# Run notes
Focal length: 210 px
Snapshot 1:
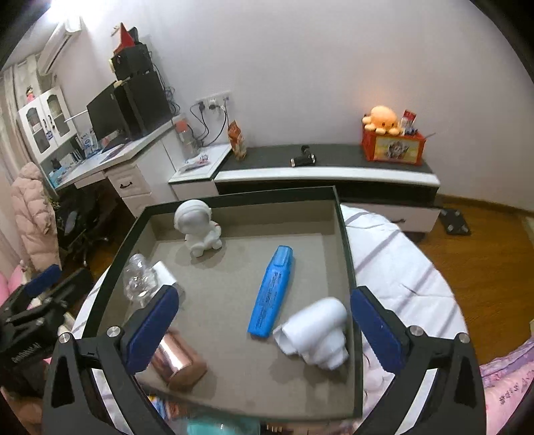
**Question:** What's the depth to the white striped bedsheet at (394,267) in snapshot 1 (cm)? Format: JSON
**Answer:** {"estimate_cm": 19.8}

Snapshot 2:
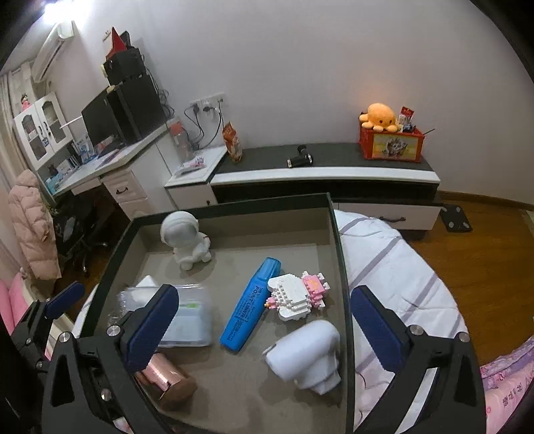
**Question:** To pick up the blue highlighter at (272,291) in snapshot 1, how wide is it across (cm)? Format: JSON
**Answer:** {"estimate_cm": 2.7}

